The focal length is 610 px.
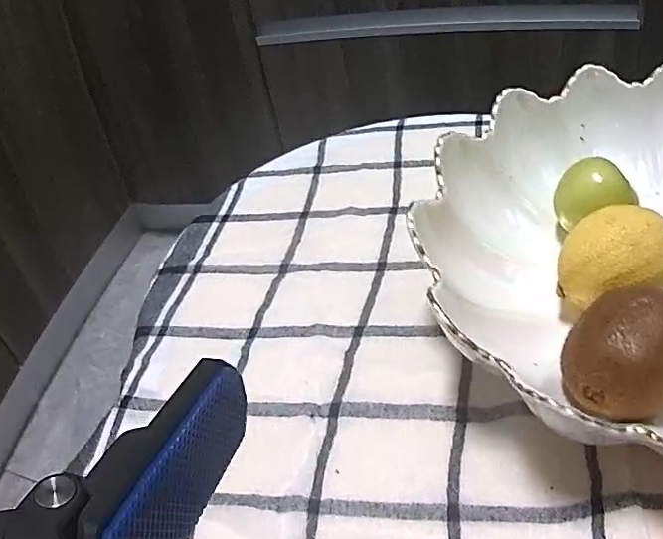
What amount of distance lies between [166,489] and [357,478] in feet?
0.63

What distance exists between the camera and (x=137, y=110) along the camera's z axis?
108.3 centimetres

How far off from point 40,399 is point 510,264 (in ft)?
3.15

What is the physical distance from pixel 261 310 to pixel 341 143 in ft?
0.60

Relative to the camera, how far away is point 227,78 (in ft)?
3.23

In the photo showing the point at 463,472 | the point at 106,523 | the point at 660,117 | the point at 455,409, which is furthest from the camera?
the point at 660,117

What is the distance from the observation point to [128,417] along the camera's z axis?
31.9 cm

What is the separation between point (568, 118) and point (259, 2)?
661 mm

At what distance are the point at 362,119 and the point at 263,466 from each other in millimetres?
770

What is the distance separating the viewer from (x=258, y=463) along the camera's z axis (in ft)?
0.92

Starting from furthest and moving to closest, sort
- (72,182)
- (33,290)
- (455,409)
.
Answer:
1. (72,182)
2. (33,290)
3. (455,409)

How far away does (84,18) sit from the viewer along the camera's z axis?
0.97 m

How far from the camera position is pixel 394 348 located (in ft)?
1.04

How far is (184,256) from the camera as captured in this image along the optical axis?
1.361 feet

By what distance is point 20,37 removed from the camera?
88.8 centimetres

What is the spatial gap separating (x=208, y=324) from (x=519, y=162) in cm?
21.0

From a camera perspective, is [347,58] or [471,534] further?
[347,58]

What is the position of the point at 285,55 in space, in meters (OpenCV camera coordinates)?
(-0.082, -0.331, 0.926)

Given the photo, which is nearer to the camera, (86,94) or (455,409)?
(455,409)

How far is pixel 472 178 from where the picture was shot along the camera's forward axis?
32.9 cm

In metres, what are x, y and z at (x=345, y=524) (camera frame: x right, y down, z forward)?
(0.001, 0.110, 0.250)

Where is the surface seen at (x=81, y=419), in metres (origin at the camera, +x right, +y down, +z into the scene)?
(-0.439, 0.259, 0.969)

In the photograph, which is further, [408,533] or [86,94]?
[86,94]
